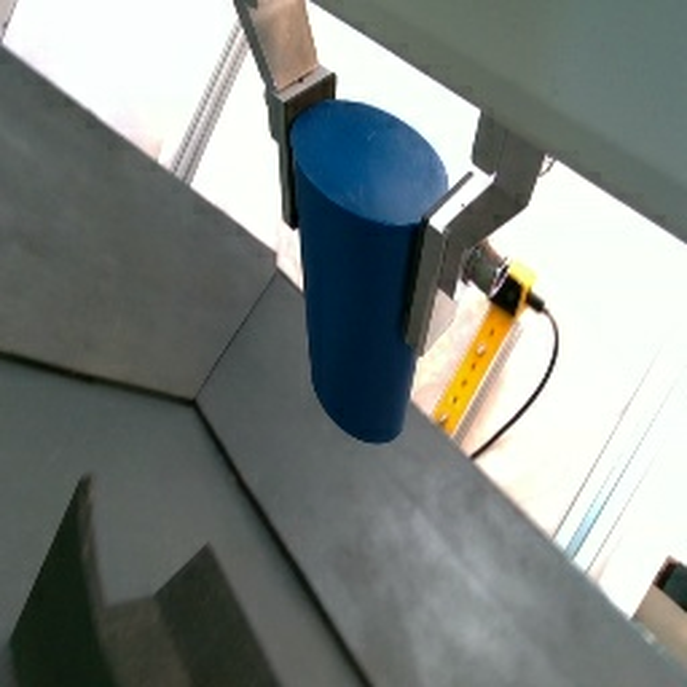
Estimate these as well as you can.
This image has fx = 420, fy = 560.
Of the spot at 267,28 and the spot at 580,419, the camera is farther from the spot at 580,419.
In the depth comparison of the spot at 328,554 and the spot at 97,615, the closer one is the spot at 97,615.
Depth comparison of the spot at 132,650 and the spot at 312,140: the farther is the spot at 132,650.
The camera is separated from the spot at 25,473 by 11.0 in.
